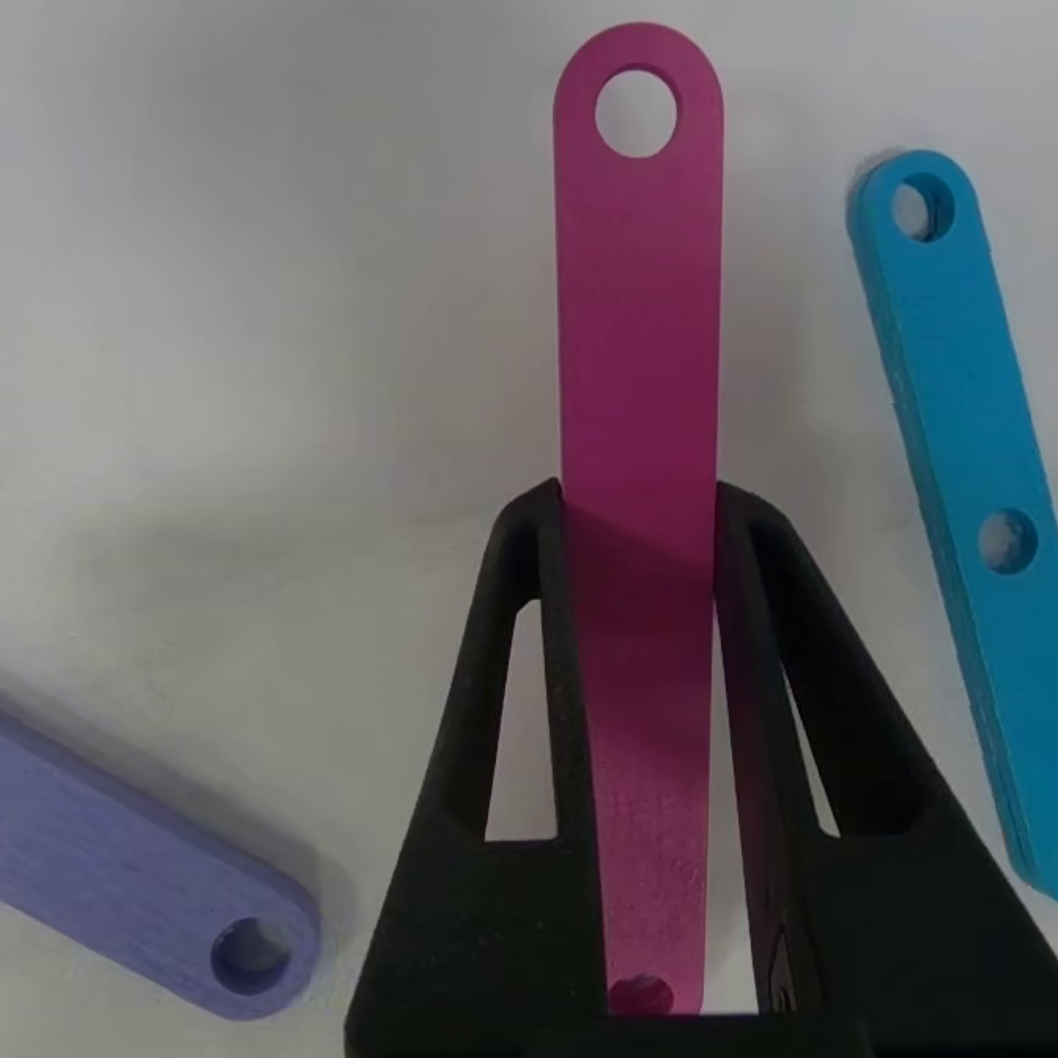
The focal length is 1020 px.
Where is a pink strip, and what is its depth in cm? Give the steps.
Pixel: (639, 315)
Opposite edges: (565, 518), (713, 518)
Apparent size = 713 - 565 = 148 px
Actual size ≈ 1.7 cm
Distance from the camera = focal length · actual size / apparent size = 1020 · 1.7 / 148 = 11.7 cm
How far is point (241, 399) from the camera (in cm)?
13.7
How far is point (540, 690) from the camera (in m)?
0.146
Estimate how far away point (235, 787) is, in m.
0.138
